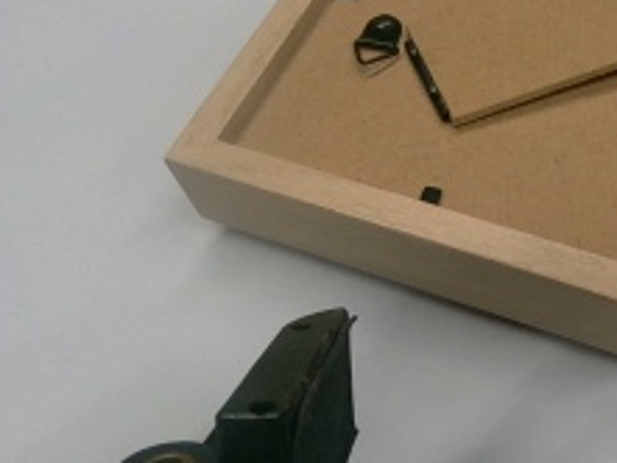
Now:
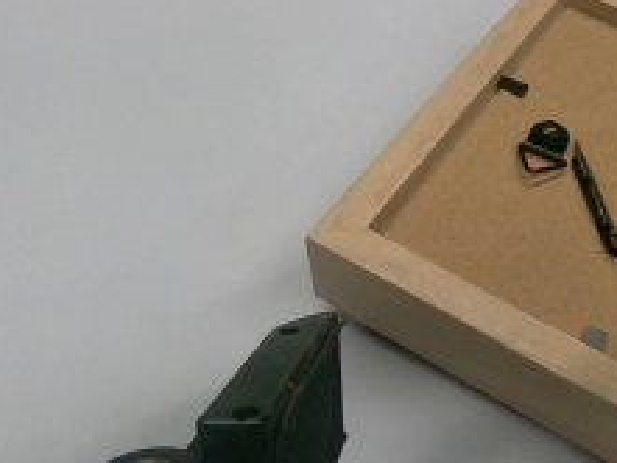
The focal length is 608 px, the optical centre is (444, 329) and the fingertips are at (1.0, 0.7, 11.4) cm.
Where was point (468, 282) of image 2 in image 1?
[315, 169]
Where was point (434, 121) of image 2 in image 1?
[269, 37]
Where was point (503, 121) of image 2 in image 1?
[340, 24]
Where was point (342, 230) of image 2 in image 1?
[194, 145]
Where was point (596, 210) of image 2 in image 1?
[428, 86]
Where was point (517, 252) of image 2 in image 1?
[359, 136]
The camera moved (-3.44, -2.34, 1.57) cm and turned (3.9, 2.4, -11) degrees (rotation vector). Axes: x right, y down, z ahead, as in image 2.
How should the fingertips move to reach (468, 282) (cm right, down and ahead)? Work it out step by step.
Same point in image 1: (315, 169)
Lens distortion: small
With the camera's turn undone = (315, 169) rotated by (-3.9, -2.4, 11) degrees = (320, 187)
Shift in x = 320 - 468 = -148 px
Pixels from centre = 320 - 444 = -124 px
Depth = (focal length * move right - pixels from centre * move ahead) / shift = (608 * (-3.44) - (-124) * 1.57) / (-148) = (-2091.52 - (-194.68)) / (-148) = -1896.84 / (-148) = 12.8 cm
Right of the camera = (x - centre x) * depth / focal length = (468 - 444) * 12.8 / 608 = 0.5 cm
Down from the camera = (y - centre y) * depth / focal length = (282 - 329) * 12.8 / 608 = -1.0 cm
From the fingertips = (right, down, depth) - fingertips = (0.5, -1.0, 12.8) - (1.0, 0.7, 11.4) = (-0.5, -1.7, 1.4) cm
Is that point where the fingertips would close? no
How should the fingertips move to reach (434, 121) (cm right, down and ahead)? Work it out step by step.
Same point in image 1: (269, 37)
Lens distortion: small
With the camera's turn undone = (269, 37) rotated by (-3.9, -2.4, 11) degrees = (301, 54)
Shift in x = 301 - 434 = -133 px
Pixels from centre = 301 - 444 = -143 px
Depth = (focal length * move right - pixels from centre * move ahead) / shift = (608 * (-3.44) - (-143) * 1.57) / (-133) = (-2091.52 - (-224.51)) / (-133) = -1867.01 / (-133) = 14.0 cm
Right of the camera = (x - centre x) * depth / focal length = (434 - 444) * 14.0 / 608 = -0.2 cm
Down from the camera = (y - centre y) * depth / focal length = (121 - 329) * 14.0 / 608 = -4.8 cm
From the fingertips = (right, down, depth) - fingertips = (-0.2, -4.8, 14.0) - (1.0, 0.7, 11.4) = (-1.2, -5.5, 2.6) cm
Is that point where the fingertips would close? no
